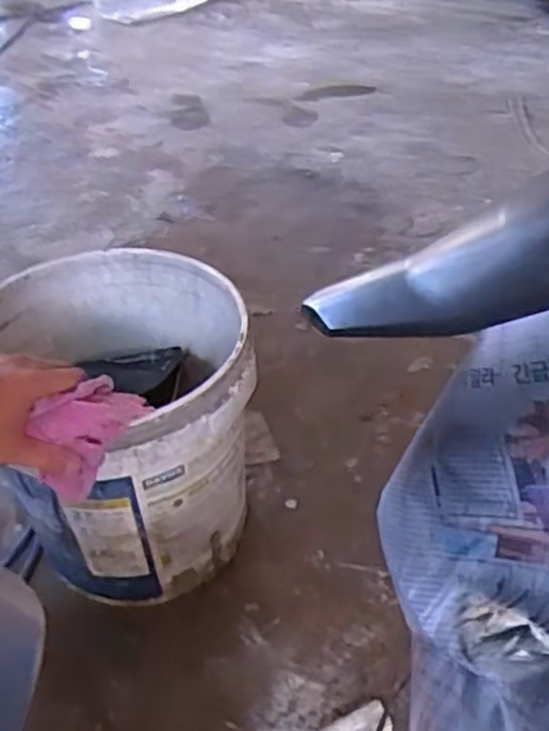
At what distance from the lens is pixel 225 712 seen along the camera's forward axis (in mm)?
801

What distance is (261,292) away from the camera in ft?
4.585

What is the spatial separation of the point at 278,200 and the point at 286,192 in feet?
0.166

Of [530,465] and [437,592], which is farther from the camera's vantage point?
[437,592]

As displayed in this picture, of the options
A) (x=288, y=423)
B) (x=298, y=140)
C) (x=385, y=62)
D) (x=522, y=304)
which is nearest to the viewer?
(x=522, y=304)

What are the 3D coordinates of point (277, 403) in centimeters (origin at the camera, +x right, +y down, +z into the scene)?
(0.5, 6.2, 117.9)

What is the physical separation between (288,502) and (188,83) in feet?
5.796

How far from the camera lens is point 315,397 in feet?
3.943

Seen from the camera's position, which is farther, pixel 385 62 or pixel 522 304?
pixel 385 62

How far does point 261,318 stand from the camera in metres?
1.361

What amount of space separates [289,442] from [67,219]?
2.895ft

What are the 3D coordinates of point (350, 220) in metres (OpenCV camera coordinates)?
(0.171, -0.328, 1.625)

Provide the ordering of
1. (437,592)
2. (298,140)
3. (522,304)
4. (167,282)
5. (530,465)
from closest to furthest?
(522,304) → (530,465) → (437,592) → (167,282) → (298,140)

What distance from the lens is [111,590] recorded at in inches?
34.39

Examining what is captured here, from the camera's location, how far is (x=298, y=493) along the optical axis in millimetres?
1039

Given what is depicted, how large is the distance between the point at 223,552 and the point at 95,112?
1.730 m

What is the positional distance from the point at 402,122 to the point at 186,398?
1672mm

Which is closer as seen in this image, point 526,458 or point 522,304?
point 522,304

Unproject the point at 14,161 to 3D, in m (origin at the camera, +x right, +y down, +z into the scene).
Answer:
(-0.678, -0.533, 1.921)

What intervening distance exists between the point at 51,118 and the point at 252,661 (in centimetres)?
183.3

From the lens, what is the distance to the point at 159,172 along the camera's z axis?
1846mm

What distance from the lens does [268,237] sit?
1620 millimetres

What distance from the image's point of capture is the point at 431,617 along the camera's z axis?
0.546 meters
